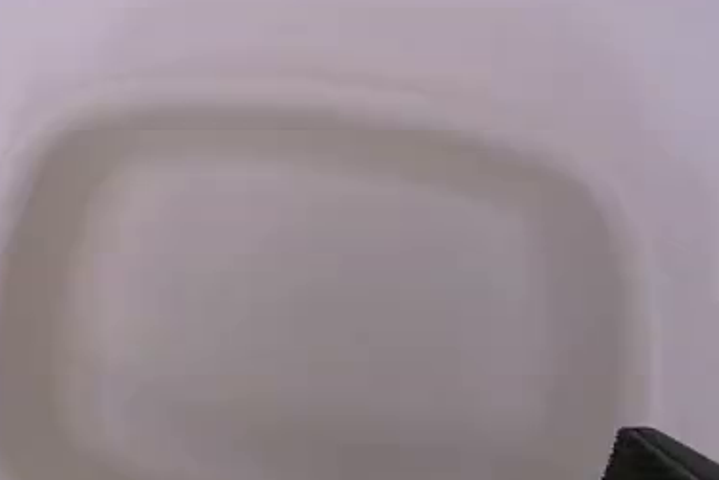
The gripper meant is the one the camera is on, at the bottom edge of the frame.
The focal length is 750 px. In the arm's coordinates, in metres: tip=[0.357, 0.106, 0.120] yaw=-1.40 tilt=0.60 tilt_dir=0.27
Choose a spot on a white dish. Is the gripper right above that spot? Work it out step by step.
White dish: pixel (305, 308)
Going straight down, the gripper lands at: (288, 373)
Offset right in the picture ≈ 0.006 m
Offset up in the picture ≈ 0.021 m
Picture right, in the arm's axes = (cos(yaw), sin(yaw)) = (cos(-1.40), sin(-1.40)) = (0.170, -0.985)
Picture up, in the arm's axes = (-sin(yaw), cos(yaw)) = (0.985, 0.170)
Move = offset right · picture right + offset up · picture up = 0.006 · (0.170, -0.985) + 0.021 · (0.985, 0.170) = (0.022, -0.002) m
New position = tip + move = (0.357, 0.106) + (0.022, -0.002) = (0.379, 0.104) m
Length of the move = √(0.022² + (-0.002)²) = 0.022 m
Lined up (within 0.02 m)? 0.022 ≥ 0.02, so no
